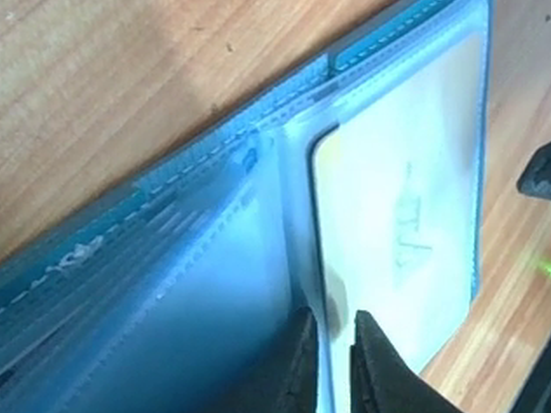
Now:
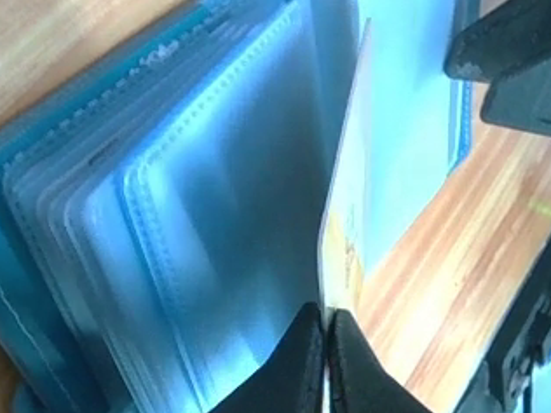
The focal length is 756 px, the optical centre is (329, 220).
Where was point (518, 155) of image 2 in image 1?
[531, 247]
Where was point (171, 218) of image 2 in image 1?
out of view
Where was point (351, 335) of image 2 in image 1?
on the gripper
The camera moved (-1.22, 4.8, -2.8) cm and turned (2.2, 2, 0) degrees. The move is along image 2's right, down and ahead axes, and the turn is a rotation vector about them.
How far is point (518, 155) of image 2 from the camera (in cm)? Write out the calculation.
Match in image 1: (531, 247)
Lens distortion: small
With the camera's turn undone = (531, 247) rotated by (-2.2, -2, 0) degrees = (503, 276)
Parallax in y = 276 − 155 = 121 px
Pixels from centre = 276 − 220 = 56 px
Depth = (focal length × move down − pixels from centre × move ahead) / parallax = (756 × 4.8 − 56 × (-2.8)) / 121 = (3628.8 − (-156.8)) / 121 = 3785.6 / 121 = 31.3 cm
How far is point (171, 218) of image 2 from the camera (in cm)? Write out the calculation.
Match in image 1: out of view, so can't triangulate
Depth by eye ≈ 12.0 cm
